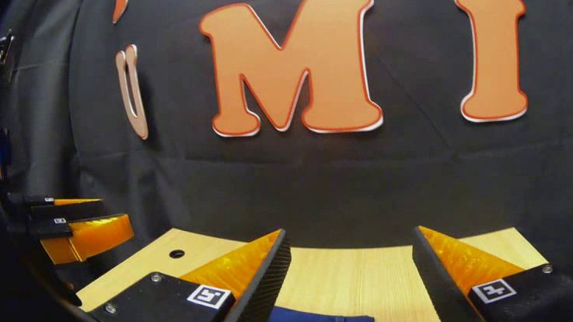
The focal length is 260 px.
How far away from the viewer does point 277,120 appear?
1.637 feet

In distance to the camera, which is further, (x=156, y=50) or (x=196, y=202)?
(x=196, y=202)

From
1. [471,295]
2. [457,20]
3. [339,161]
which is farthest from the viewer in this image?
[339,161]

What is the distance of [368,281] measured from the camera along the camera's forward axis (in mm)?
507

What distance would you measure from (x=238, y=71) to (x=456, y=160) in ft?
1.65

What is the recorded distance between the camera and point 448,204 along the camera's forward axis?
19.04 inches

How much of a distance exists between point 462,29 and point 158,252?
108.0cm

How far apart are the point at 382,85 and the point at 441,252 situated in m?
0.39

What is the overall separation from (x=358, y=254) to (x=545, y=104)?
2.073 ft

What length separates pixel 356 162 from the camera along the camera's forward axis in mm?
497

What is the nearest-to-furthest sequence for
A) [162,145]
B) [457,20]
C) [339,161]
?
1. [457,20]
2. [339,161]
3. [162,145]

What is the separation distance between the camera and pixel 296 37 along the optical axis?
0.41 m

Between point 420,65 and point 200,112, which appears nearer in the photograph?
point 420,65

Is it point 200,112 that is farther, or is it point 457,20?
point 200,112

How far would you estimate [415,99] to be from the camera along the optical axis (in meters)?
0.40

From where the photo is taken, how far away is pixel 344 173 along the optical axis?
51.9 cm

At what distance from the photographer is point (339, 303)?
45.5cm

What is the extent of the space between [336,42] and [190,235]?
0.84m

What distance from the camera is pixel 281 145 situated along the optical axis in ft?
1.73

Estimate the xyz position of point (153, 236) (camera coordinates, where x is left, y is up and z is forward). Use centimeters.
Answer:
(53.6, -34.9, 83.7)

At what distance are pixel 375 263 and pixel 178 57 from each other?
0.75 meters

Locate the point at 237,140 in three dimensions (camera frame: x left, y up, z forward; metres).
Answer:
(0.112, 0.049, 0.555)

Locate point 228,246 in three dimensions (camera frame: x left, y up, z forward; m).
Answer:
(0.197, -0.313, 0.754)
